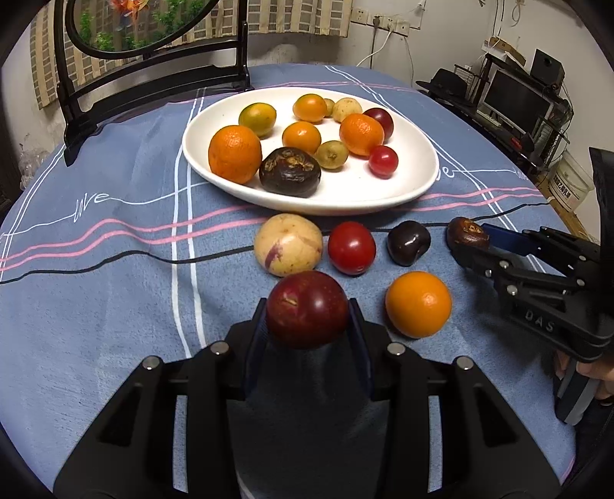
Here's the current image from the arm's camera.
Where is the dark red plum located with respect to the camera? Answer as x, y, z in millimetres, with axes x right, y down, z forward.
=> (0, 27, 97)
